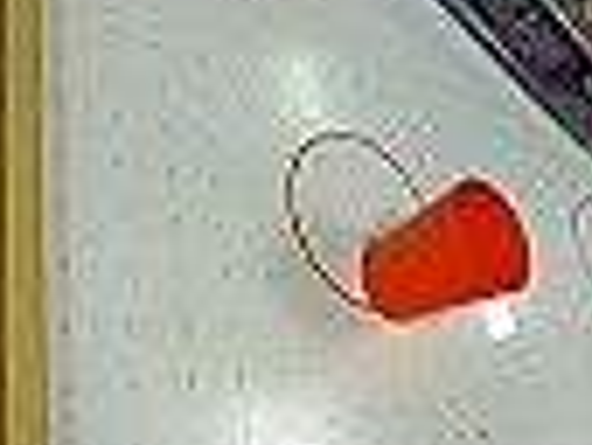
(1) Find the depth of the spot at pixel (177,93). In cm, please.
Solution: 36
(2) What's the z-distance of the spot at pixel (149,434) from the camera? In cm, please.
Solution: 28
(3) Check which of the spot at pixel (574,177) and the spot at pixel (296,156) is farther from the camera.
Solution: spot at pixel (574,177)
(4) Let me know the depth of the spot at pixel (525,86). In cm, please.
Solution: 64
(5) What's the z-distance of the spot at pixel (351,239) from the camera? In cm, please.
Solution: 40
